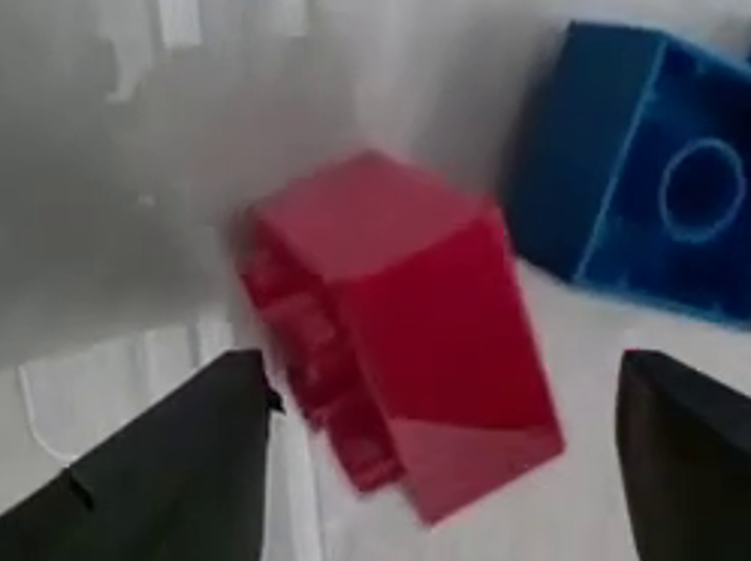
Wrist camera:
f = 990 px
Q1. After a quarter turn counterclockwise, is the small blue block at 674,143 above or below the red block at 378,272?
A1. above

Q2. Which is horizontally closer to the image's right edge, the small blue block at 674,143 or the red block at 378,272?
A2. the small blue block

